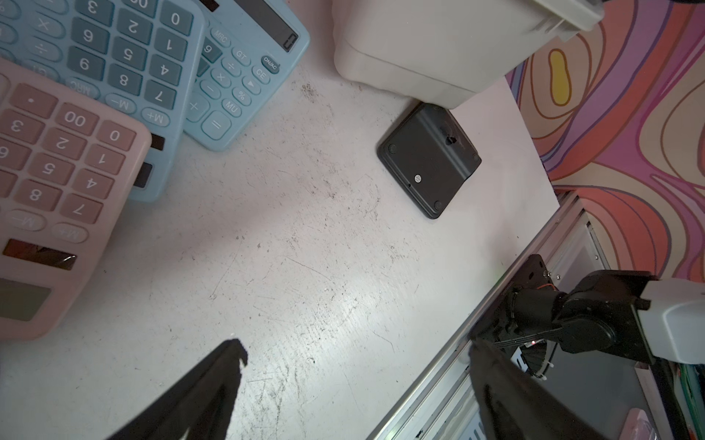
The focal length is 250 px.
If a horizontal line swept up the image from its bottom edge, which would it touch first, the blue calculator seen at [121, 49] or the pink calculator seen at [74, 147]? the pink calculator
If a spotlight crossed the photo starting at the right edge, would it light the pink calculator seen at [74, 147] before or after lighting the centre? after
